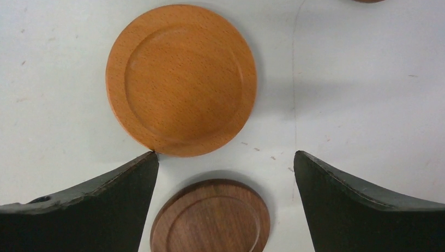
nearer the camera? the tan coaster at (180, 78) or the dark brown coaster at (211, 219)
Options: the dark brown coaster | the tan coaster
the tan coaster
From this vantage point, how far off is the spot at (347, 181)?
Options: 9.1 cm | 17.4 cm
9.1 cm
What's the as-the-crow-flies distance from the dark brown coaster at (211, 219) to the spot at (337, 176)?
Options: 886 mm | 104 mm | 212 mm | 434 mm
104 mm
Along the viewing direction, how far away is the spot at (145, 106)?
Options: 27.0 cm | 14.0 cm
14.0 cm
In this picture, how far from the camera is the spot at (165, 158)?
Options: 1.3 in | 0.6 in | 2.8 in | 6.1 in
6.1 in
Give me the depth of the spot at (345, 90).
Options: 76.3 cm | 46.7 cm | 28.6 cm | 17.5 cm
17.5 cm
